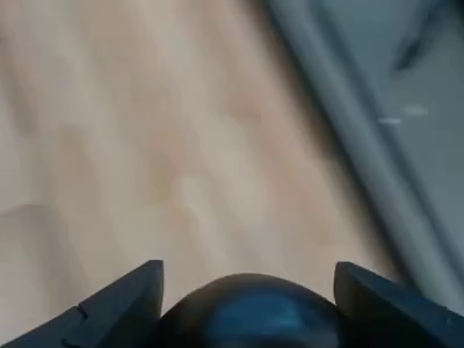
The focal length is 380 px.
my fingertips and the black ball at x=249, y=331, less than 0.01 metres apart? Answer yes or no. no
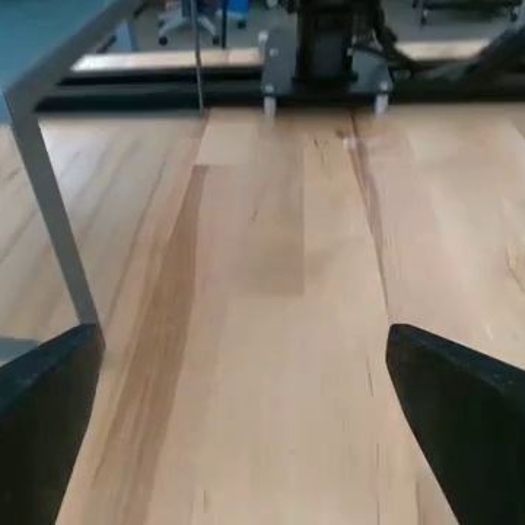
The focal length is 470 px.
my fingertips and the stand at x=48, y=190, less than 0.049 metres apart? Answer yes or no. no
